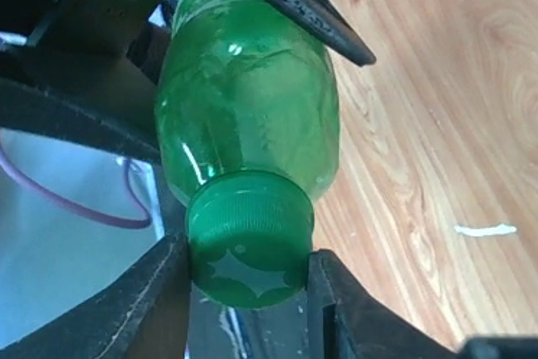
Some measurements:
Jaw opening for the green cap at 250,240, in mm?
28
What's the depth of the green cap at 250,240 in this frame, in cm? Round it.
14
